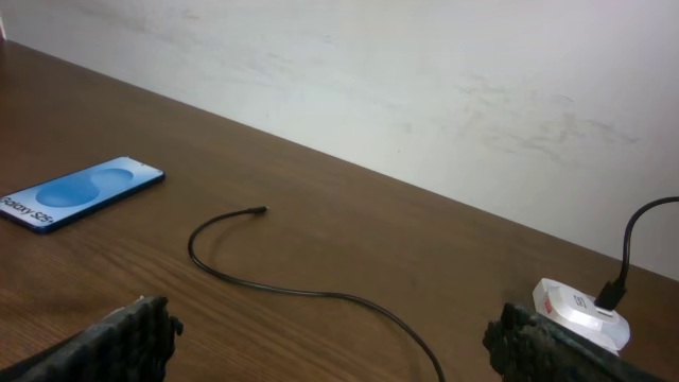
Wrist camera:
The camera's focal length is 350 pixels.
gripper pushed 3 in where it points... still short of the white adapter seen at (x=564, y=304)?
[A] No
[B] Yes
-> [B]
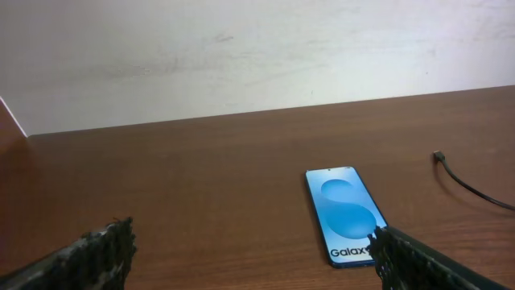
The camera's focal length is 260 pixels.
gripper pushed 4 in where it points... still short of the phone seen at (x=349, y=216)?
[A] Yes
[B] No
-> [A]
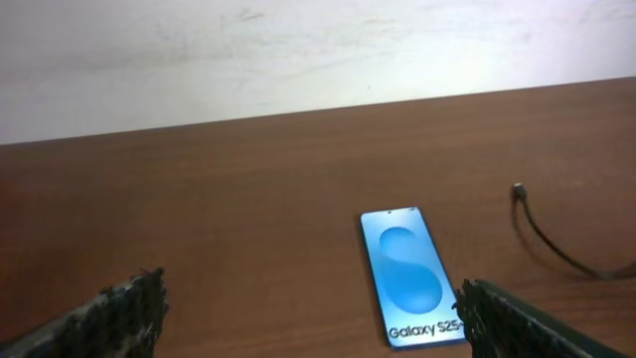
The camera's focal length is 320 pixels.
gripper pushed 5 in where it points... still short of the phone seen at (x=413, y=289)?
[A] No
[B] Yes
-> [B]
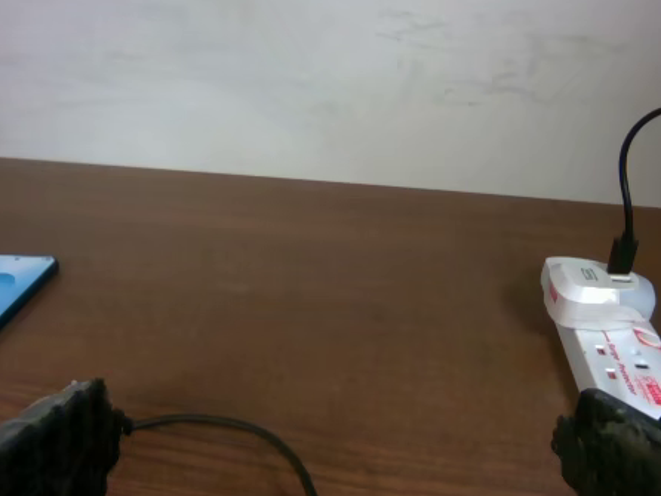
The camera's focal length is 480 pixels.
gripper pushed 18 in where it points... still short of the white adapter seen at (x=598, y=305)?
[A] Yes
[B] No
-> [B]
